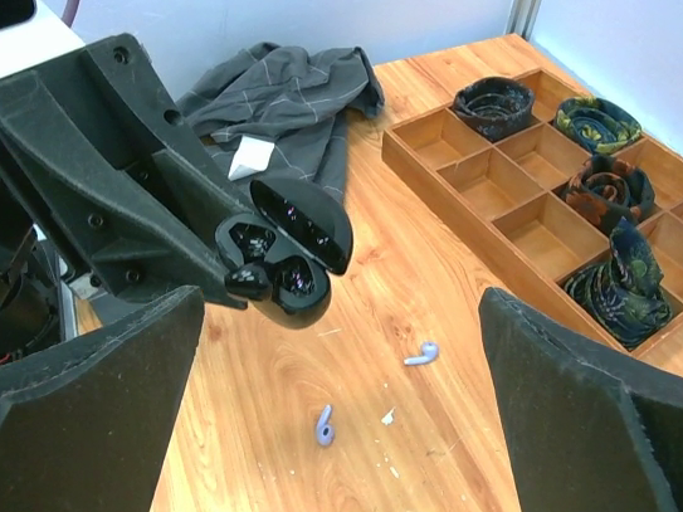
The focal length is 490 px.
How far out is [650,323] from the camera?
39.0 cm

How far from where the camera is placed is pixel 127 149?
0.207 meters

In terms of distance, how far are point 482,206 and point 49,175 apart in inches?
17.80

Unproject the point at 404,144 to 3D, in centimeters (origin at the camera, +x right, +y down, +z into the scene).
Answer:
(7.1, -12.7, 54.6)

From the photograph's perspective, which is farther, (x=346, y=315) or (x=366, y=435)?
(x=346, y=315)

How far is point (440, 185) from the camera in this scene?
50.8 centimetres

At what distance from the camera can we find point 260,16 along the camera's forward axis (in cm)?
63.7

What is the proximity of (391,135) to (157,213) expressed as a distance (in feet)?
1.351

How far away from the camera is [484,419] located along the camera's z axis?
407 mm

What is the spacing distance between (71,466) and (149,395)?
3.1 centimetres

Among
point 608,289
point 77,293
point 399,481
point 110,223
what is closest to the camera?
point 110,223

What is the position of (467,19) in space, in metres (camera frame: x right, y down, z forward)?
(0.203, -0.381, 0.763)

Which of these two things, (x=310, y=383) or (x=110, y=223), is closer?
(x=110, y=223)

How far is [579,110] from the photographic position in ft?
1.874

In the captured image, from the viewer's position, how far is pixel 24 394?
0.075 m

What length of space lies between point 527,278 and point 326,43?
18.12 inches

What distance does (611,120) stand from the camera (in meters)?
0.568

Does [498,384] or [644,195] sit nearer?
[498,384]

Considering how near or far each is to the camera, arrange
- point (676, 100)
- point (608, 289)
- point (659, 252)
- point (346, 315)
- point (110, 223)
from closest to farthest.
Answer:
point (110, 223), point (608, 289), point (346, 315), point (659, 252), point (676, 100)

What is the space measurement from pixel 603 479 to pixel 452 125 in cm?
54.8

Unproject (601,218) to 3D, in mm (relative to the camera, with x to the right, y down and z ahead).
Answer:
(250, -36, 457)

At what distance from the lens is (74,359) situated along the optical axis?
92 mm

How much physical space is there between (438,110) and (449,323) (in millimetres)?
269
